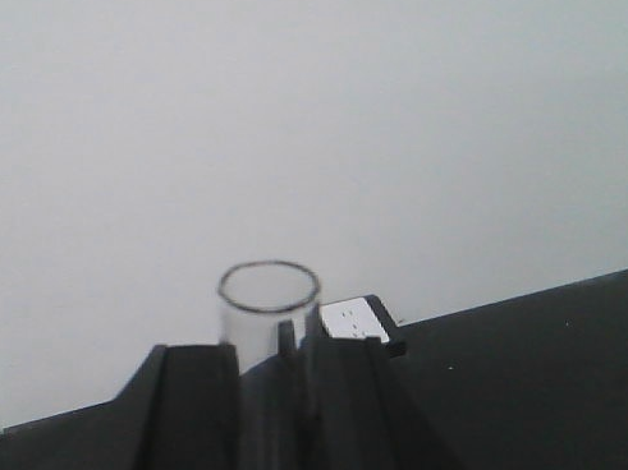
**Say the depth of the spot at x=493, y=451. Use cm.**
73.0cm

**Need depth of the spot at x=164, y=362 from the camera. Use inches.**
4.3in

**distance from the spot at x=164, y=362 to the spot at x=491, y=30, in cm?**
99.6cm

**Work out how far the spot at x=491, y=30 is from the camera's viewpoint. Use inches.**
39.3in

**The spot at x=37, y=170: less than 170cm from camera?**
yes

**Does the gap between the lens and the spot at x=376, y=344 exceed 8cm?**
yes

